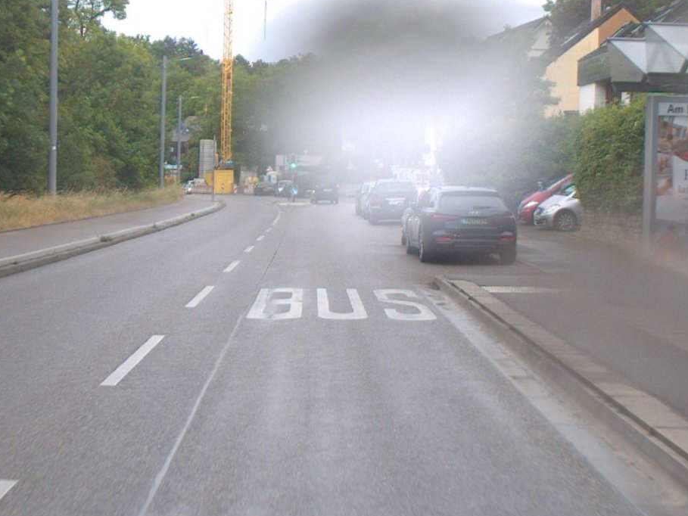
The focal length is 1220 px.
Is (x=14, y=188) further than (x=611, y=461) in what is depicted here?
Yes

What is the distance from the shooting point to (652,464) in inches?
270

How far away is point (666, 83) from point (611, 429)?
5451 millimetres

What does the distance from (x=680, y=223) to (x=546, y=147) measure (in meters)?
32.5

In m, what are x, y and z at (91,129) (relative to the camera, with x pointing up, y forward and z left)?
(5.97, 58.97, 12.35)

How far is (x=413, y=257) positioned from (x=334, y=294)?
9468mm

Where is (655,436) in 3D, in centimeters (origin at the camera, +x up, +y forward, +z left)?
(-95, 704, -174)

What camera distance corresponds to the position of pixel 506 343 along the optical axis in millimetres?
11979

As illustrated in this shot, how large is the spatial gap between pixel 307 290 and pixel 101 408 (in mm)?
9755

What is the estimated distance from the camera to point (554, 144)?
46.2m

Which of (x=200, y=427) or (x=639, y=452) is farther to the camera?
(x=200, y=427)

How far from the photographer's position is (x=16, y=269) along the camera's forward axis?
65.4 ft

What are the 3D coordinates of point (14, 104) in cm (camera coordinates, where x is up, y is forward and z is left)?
(497, 4090, 1121)

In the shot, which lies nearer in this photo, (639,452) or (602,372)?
(639,452)

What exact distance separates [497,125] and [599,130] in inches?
1058

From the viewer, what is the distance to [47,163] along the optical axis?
136 ft

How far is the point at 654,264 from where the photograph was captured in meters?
13.9

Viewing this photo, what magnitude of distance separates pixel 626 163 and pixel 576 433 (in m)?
20.5

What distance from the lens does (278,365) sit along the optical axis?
10329 millimetres

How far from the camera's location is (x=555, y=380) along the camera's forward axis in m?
9.77

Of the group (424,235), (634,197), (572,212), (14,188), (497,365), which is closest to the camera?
(497,365)

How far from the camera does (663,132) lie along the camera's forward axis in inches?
543

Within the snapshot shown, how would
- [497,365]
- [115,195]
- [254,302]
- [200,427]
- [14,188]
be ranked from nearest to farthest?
[200,427], [497,365], [254,302], [14,188], [115,195]
